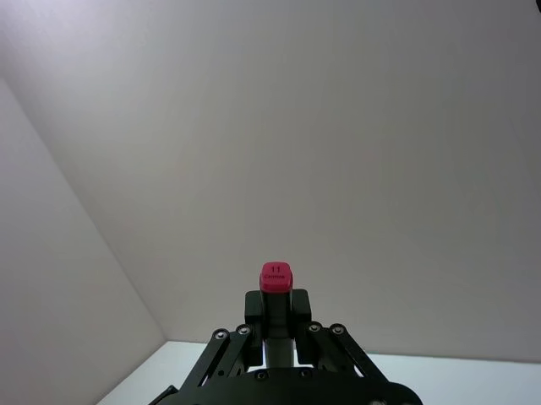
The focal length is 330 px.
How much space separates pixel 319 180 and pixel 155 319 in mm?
736

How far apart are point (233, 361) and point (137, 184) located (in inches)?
24.25

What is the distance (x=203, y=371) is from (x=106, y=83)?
60.9cm

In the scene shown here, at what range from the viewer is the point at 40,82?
737mm

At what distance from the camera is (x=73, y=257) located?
2.704ft

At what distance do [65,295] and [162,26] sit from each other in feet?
2.19

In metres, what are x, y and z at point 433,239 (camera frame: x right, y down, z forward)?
(0.181, 0.040, 0.363)

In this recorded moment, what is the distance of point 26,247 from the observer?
76.2 centimetres

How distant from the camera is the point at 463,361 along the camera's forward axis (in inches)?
15.90

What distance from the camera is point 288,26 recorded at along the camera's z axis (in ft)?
1.17

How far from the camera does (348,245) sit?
0.43 metres

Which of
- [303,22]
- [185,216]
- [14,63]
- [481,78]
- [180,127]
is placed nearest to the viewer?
[481,78]

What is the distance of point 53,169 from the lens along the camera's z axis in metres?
0.85

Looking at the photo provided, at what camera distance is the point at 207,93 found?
1.523 ft

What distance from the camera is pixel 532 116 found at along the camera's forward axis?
26.9cm

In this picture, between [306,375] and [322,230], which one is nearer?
[306,375]

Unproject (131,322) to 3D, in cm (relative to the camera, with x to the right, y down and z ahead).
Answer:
(-36.4, 31.9, 87.9)

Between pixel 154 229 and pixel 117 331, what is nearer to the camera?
pixel 154 229

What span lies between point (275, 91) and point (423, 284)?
29.1 cm

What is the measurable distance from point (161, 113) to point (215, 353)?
1.586ft

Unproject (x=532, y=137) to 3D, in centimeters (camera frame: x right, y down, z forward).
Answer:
(22.0, -5.4, 27.5)

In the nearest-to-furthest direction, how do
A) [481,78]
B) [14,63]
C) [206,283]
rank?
[481,78] → [206,283] → [14,63]
